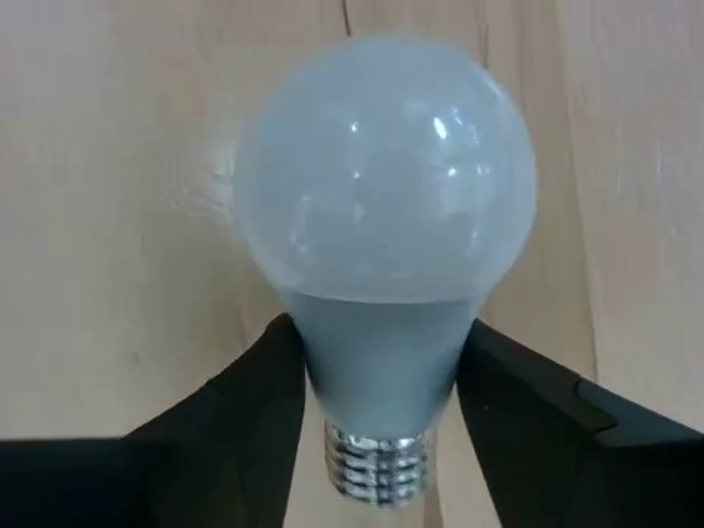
need distance the point at [678, 198] to the white frosted lightbulb near [386, 175]
Answer in inches. Digits only.
=> 3.4
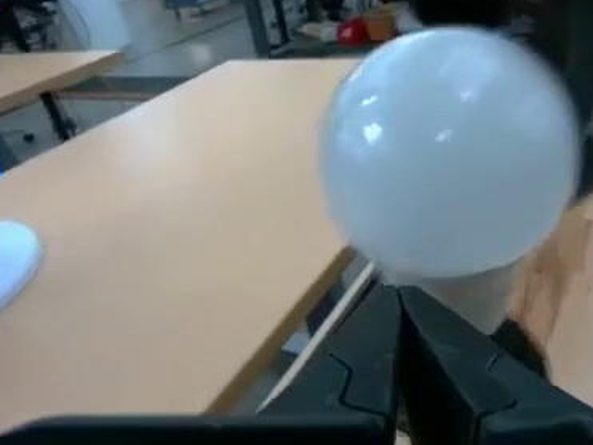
need distance the lightbulb near [449, 151] to the point at [210, 276]
Answer in inches. Digits only.
=> 18.9
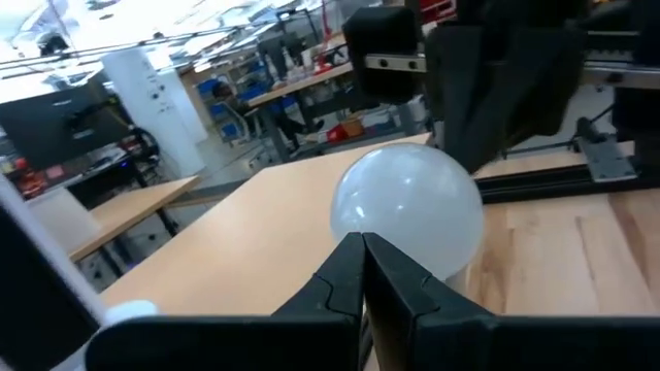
need distance the point at [481, 276] to the point at [248, 26]
Answer in inches. Digits only.
=> 230.5
